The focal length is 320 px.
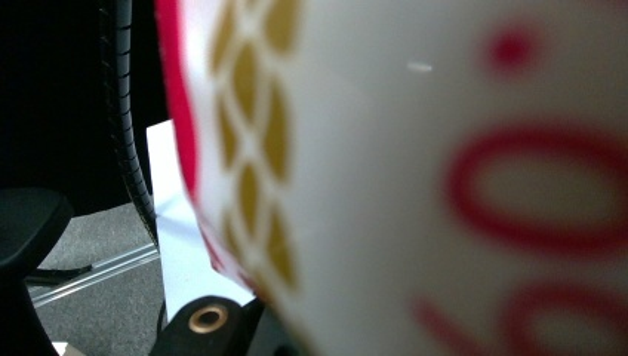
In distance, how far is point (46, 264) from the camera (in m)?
1.194

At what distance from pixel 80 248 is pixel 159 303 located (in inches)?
19.55

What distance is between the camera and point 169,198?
0.876 ft

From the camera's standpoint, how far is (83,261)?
117.2 centimetres

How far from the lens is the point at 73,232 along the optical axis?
51.87 inches

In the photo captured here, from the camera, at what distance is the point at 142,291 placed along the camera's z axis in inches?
40.63

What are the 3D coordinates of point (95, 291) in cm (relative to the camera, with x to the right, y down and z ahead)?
(-72.3, 37.7, 106.0)

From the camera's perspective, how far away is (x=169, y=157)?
31.5 cm

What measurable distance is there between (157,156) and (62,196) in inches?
3.42

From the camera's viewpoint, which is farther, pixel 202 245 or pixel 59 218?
pixel 59 218

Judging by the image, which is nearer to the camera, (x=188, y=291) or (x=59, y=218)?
(x=188, y=291)

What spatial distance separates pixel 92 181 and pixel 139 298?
0.400m

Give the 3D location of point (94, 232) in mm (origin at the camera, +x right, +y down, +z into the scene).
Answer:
(-890, 220, 1296)

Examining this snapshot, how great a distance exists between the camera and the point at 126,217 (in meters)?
1.331

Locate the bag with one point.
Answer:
[445,149]

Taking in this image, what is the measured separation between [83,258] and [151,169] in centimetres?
116.7

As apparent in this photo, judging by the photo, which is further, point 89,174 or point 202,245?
point 89,174

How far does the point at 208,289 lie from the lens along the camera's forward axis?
19.0 centimetres
